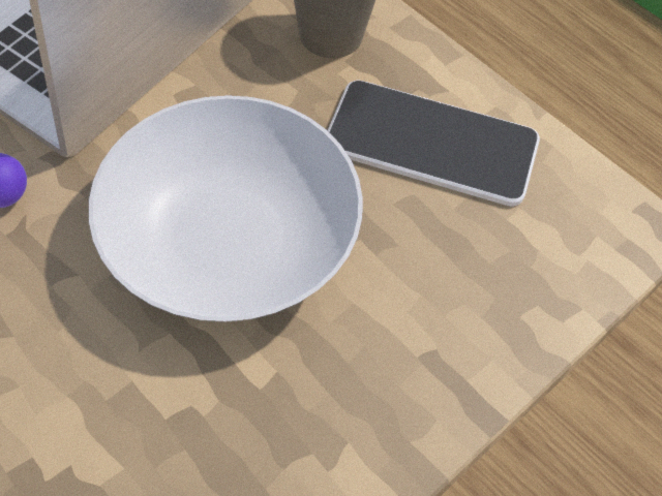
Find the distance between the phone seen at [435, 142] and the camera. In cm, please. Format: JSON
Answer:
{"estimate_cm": 69.7}
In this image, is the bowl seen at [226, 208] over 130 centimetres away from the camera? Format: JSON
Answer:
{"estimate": false}
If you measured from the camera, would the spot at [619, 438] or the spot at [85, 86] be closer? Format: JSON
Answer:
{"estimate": "spot at [85, 86]"}
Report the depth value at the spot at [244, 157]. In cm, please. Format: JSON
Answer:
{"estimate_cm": 67.3}
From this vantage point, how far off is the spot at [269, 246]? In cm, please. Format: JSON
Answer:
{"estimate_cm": 64.3}
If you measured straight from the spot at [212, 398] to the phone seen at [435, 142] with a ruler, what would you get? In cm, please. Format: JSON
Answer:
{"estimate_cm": 26.7}
